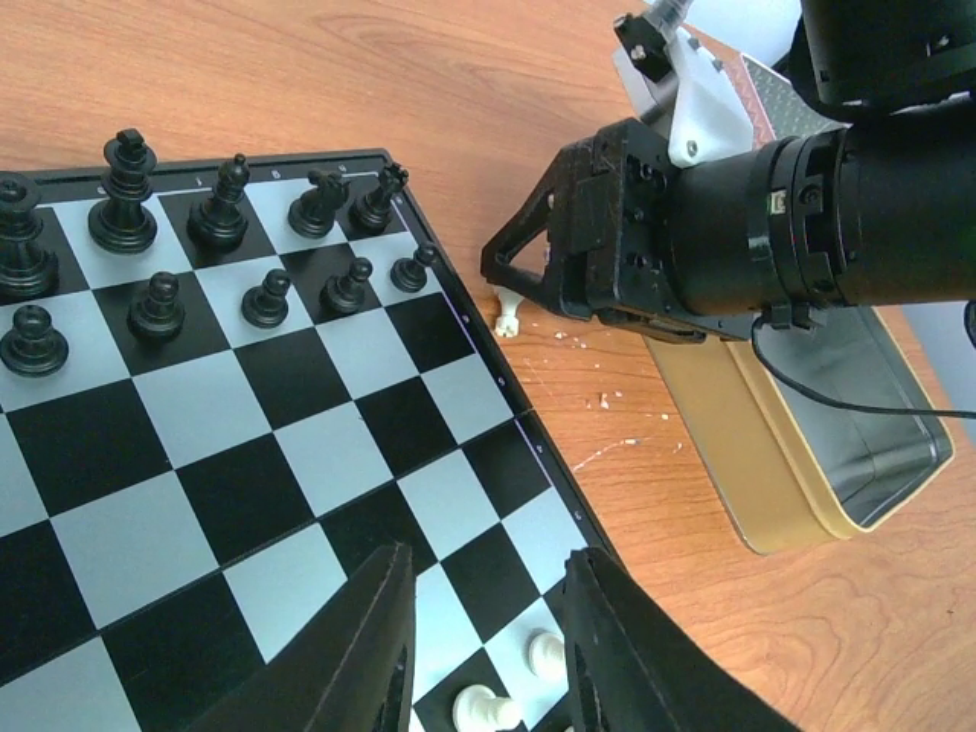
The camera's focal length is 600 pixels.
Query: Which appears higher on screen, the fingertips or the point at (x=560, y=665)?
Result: The fingertips.
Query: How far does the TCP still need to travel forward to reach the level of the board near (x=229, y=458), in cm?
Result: 8.2 cm.
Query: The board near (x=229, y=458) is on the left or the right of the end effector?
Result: Left.
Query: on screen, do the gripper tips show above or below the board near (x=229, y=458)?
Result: Below.
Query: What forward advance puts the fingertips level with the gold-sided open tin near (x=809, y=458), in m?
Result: 0.172 m.
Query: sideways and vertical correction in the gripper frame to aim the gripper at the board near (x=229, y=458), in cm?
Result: Left: 8.1 cm; down: 3.1 cm.
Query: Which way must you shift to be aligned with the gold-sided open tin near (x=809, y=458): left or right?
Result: Right.
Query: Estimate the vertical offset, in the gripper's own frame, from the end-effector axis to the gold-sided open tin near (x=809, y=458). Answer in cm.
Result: Down: 8.8 cm.
